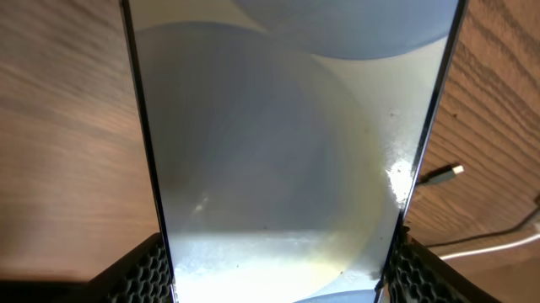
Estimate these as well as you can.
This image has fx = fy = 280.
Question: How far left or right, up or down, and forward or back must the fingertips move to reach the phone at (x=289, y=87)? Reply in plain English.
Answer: The arm brings its fingertips to the phone at (x=289, y=87) by translating the gripper 0.2 inches right, 2.3 inches up and 0.3 inches back.

